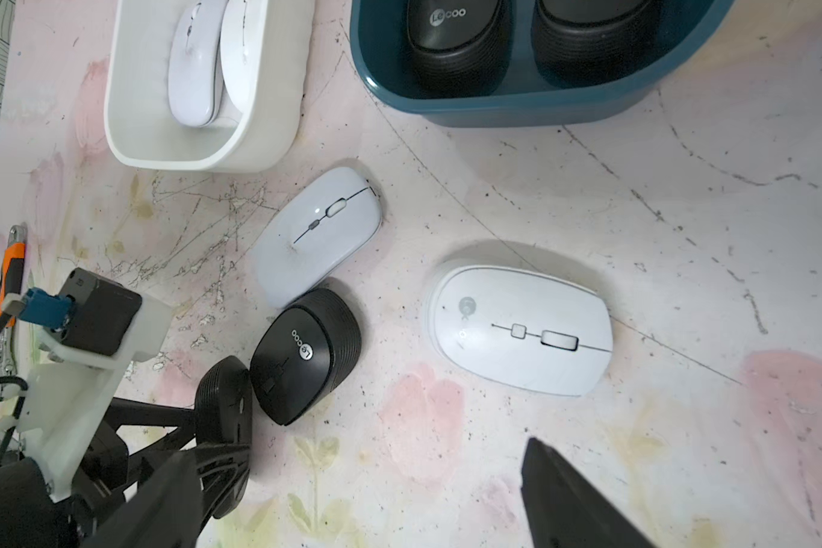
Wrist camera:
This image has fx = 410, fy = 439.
whats the distance to the slim white mouse at x=329, y=220 from the gripper fingers
Roughly is fine. -> 185 mm
relative position of the rounder white mouse at x=241, y=41 wrt fingertips in gripper coords
Roughly is fine. -> left 90 mm; up 77 mm; forward 271 mm
